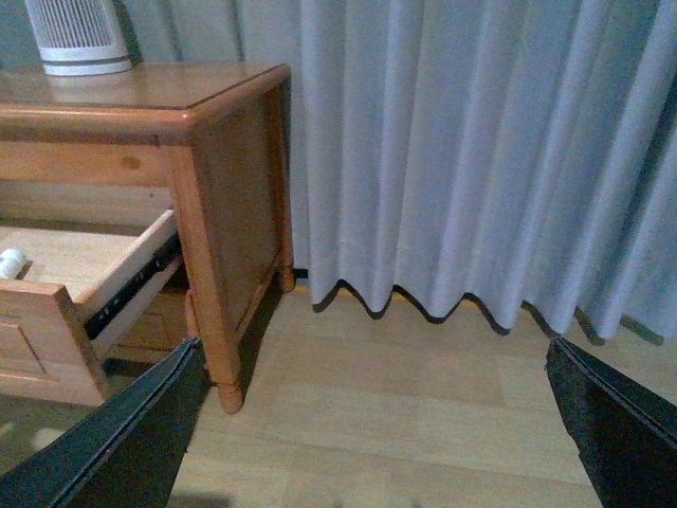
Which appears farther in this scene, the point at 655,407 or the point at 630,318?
the point at 630,318

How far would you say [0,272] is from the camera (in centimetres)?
49.6

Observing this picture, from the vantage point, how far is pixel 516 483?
0.62m

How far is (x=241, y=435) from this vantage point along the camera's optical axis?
2.273ft

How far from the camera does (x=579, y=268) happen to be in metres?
0.79

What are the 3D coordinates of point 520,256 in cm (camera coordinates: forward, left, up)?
(79.6, -34.6, 0.4)

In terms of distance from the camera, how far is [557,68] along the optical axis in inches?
25.68

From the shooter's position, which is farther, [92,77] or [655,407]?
[92,77]

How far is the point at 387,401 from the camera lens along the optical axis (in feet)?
2.46

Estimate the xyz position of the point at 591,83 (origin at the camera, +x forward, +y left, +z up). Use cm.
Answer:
(69.1, -42.0, 29.1)

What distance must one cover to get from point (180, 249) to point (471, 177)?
1.674 ft

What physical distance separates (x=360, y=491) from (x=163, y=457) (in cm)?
61.8

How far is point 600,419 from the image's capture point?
3.26 inches

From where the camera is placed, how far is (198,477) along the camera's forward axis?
24.93 inches

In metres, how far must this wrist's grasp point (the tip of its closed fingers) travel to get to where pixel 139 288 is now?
0.44

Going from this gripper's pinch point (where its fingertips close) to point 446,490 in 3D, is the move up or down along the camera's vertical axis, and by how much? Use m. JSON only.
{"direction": "down", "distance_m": 0.319}

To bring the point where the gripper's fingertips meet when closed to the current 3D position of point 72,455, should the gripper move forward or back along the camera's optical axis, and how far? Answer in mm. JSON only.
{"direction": "back", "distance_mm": 36}

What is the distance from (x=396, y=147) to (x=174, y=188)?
1.336 feet

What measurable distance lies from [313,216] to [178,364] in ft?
2.51

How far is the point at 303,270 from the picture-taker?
105.6 cm

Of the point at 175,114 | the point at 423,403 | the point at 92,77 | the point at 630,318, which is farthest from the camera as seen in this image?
the point at 630,318

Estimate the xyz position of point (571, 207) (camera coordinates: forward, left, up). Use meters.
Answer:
(0.794, -0.443, 0.097)

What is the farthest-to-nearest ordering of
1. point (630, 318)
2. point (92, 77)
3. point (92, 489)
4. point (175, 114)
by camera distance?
point (630, 318) → point (92, 77) → point (175, 114) → point (92, 489)

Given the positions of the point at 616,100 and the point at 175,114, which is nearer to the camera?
the point at 175,114

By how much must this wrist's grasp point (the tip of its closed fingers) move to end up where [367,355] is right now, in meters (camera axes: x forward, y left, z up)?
(0.745, -0.050, -0.170)

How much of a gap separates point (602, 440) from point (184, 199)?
47.2 centimetres

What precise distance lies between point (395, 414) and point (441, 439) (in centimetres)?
8.7
